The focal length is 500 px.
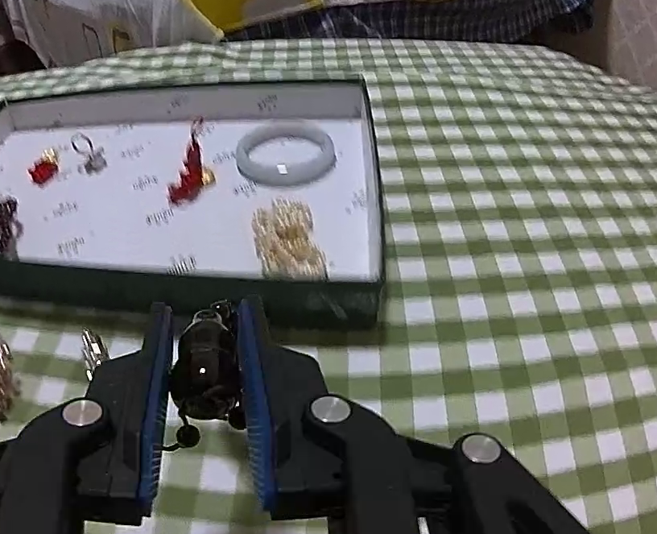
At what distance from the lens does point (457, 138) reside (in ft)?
1.19

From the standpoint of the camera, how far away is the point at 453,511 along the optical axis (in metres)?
0.07

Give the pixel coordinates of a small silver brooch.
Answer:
[96, 349]

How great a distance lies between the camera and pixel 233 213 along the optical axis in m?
0.30

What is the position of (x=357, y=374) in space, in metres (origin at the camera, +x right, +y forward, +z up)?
(0.014, 0.221, -0.048)

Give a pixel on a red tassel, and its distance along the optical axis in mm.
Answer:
[188,178], 307 mm

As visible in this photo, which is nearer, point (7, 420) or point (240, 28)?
point (7, 420)

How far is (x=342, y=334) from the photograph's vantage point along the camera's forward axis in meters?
0.24

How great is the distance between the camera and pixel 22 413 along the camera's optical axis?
7.57 inches

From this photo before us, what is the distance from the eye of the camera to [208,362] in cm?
10.3

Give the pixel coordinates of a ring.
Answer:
(90, 154)

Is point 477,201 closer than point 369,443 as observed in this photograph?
No

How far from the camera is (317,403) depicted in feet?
0.26

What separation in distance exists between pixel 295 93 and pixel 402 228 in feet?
0.49

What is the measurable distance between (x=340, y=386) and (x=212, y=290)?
0.237 ft

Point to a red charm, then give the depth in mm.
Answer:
(43,170), 324 mm

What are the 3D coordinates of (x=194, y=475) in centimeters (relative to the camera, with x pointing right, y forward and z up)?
(-4.9, 18.3, -8.6)

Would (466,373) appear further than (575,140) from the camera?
No

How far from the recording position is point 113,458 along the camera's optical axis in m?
0.07

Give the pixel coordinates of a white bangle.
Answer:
[285,154]

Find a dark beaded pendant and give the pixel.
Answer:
(207, 366)

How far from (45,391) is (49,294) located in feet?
0.19

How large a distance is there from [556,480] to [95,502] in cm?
18.6
